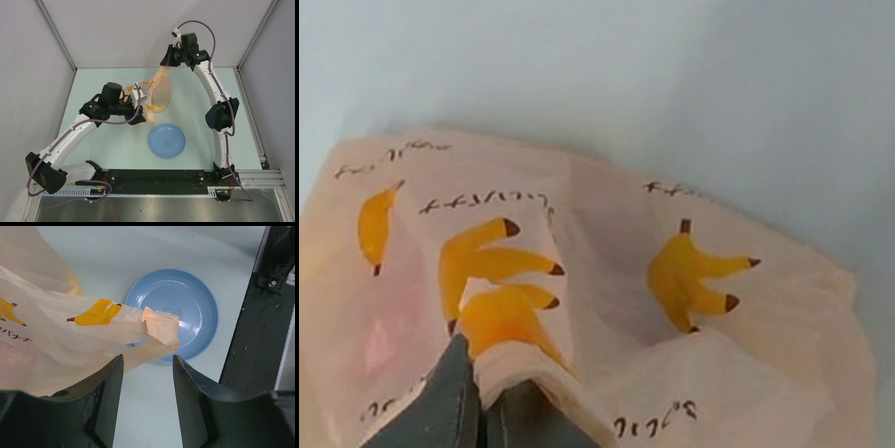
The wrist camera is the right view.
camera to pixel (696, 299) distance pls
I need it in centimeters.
35
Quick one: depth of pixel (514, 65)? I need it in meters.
0.46
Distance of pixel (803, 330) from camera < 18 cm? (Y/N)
N
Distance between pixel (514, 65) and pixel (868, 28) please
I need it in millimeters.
194
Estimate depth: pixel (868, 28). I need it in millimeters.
387
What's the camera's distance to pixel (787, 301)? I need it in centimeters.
35
